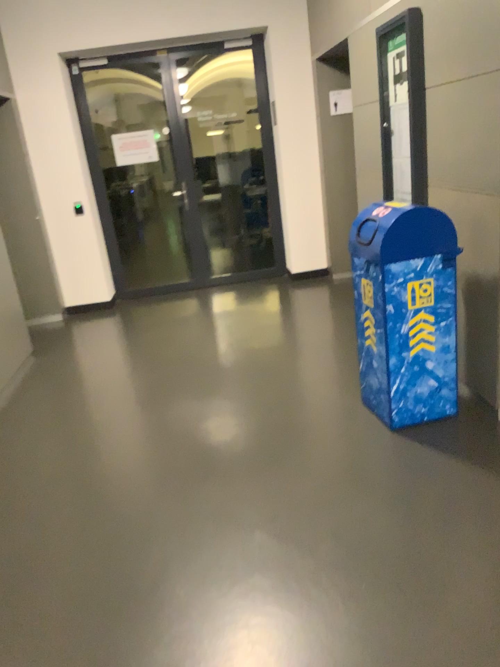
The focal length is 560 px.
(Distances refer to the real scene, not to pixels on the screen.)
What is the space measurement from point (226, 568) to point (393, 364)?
1233 millimetres

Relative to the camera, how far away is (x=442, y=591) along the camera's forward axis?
182 centimetres

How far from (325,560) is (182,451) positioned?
107 cm

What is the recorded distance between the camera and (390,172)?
3545 mm

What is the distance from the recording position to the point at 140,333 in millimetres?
4934

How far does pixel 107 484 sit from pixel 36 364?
7.10ft

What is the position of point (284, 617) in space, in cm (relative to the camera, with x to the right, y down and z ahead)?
(11, 93, 179)

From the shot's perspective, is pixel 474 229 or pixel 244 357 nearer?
pixel 474 229

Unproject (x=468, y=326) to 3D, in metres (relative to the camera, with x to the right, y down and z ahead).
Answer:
(1.06, 0.00, 2.69)

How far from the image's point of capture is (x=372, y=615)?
1.76m

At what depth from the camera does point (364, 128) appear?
3.82 metres

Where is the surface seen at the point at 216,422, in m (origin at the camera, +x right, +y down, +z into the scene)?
(-0.18, 0.54, 3.13)

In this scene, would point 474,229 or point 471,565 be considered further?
point 474,229

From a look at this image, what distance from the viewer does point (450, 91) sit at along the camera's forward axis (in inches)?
103

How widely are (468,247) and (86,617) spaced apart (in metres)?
2.26

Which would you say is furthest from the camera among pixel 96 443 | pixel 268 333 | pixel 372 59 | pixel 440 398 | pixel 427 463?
pixel 268 333

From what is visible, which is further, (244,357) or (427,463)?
(244,357)

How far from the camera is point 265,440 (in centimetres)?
288

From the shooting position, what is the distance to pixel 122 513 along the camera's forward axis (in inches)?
94.9

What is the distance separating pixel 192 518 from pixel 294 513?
42cm

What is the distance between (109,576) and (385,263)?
172cm

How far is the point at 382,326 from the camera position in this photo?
2.66m

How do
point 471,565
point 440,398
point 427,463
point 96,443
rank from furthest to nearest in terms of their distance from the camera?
point 96,443
point 440,398
point 427,463
point 471,565
